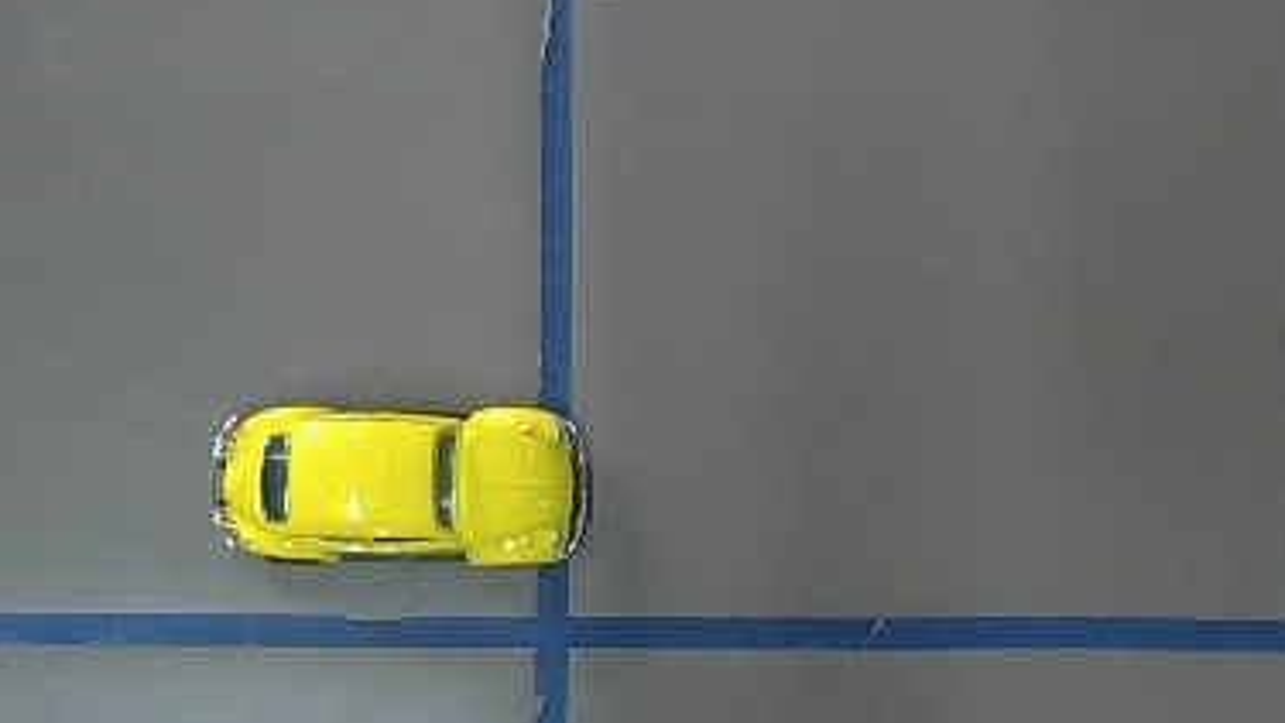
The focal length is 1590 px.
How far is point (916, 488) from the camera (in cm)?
49.2
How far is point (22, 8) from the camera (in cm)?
49.6
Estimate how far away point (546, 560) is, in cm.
47.5
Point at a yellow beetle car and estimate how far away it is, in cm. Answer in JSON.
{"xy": [313, 488], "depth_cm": 45.9}
